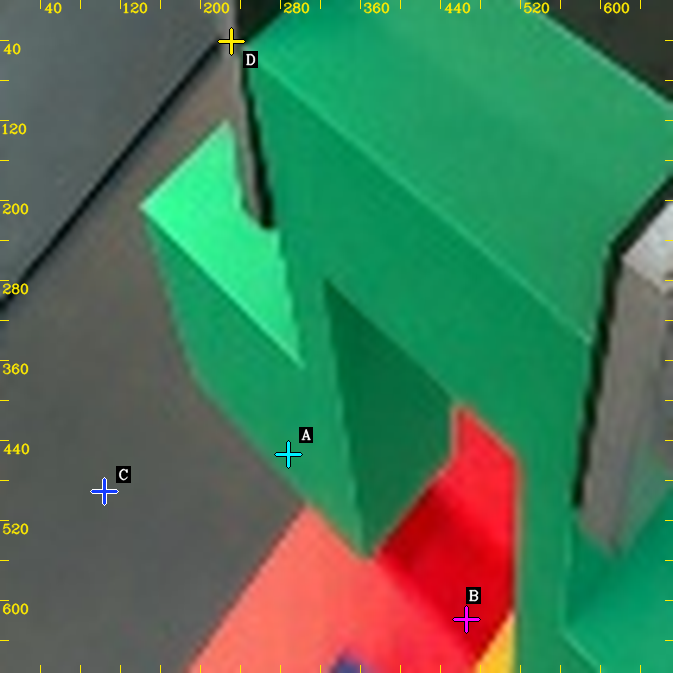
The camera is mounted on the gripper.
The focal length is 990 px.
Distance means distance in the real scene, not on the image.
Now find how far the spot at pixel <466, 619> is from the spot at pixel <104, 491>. 0.189 metres
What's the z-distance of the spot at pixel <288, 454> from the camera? 0.215 metres
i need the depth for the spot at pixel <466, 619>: 0.437 metres
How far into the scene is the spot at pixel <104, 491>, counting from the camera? 0.501 metres
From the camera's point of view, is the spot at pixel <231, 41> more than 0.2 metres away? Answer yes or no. no
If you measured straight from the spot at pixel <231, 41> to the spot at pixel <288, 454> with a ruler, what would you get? 0.083 metres
